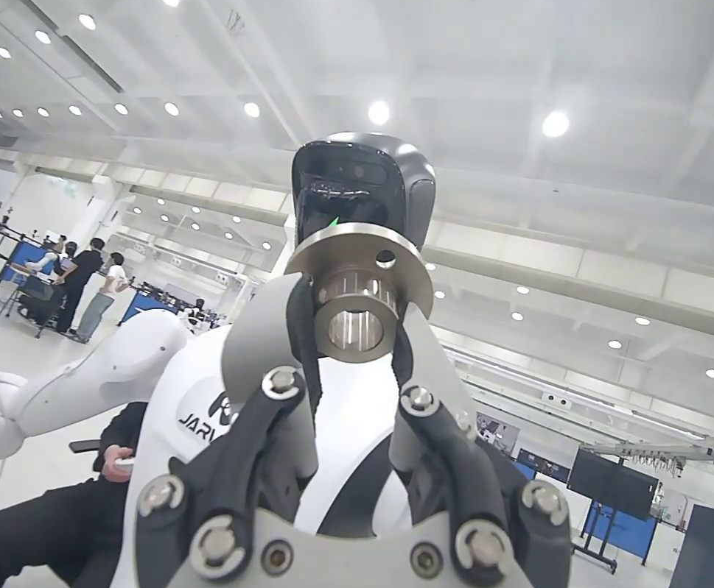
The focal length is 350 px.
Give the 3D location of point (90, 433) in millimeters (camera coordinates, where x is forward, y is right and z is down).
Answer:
(2546, -2059, 1069)

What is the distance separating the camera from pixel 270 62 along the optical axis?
4132 millimetres

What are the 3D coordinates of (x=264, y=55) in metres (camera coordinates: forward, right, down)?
(4.086, -1.071, -2.753)

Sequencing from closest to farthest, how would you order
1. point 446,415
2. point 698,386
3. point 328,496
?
point 446,415, point 328,496, point 698,386

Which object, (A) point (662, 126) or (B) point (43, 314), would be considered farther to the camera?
(B) point (43, 314)

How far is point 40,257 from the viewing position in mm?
4646

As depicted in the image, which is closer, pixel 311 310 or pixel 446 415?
pixel 446 415

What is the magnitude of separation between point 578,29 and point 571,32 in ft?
0.169

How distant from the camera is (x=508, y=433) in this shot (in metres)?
6.953

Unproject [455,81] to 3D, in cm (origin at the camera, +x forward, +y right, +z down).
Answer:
(363.4, 100.3, -216.3)

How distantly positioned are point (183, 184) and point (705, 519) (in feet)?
30.898

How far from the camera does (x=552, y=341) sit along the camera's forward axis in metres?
6.522

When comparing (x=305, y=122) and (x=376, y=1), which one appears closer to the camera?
(x=376, y=1)

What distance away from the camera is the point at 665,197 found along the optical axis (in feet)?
12.294

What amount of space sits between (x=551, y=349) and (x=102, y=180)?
9.571 meters

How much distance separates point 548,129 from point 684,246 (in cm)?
232.5

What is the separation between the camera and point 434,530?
0.062 metres

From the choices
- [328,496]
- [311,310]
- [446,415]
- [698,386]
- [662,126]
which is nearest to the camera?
[446,415]

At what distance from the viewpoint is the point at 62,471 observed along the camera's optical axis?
1943mm

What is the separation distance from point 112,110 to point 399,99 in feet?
18.322

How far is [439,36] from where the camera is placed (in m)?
3.319

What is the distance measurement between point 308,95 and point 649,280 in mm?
4936

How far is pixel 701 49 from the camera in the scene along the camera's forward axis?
101.65 inches
